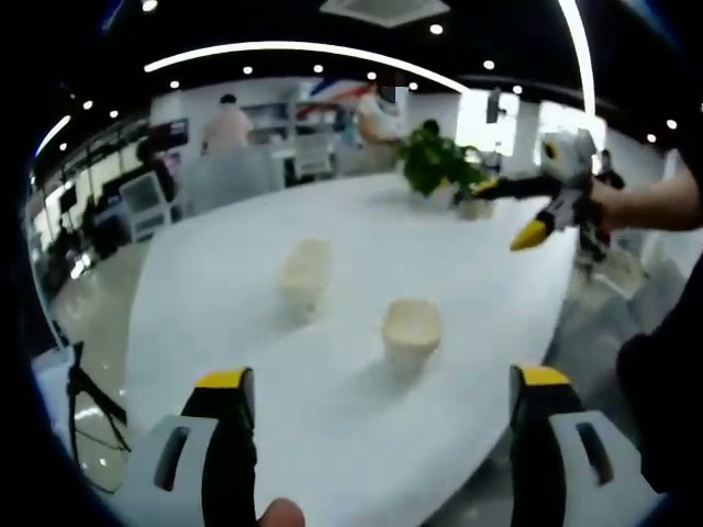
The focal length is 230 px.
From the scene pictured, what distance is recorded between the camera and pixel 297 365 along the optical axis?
1.002ft

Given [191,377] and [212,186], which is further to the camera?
[212,186]

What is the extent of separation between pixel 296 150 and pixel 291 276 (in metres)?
2.796

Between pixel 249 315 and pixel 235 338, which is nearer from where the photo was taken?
pixel 235 338

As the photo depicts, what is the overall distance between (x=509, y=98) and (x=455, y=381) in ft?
19.274

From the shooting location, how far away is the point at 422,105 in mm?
5122

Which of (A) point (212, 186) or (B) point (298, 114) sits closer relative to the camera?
(A) point (212, 186)

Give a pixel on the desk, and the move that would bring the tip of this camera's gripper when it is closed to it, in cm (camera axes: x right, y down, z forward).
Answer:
[220,318], offset (-28.9, 4.1, 23.5)

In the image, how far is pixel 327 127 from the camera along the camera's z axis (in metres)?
4.593

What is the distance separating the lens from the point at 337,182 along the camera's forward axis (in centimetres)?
119.1

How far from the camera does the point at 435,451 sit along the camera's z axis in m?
0.207

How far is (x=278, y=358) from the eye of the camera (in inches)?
12.19

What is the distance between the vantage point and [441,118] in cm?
492.8

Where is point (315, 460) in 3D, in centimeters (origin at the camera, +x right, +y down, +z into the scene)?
(-6.9, 21.6, 19.3)

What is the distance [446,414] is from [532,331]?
0.247m

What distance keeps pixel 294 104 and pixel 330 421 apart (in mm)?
5552

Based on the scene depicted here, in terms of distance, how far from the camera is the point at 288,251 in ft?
1.862

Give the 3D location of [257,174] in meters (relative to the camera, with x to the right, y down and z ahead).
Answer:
(-0.575, -0.464, 0.958)
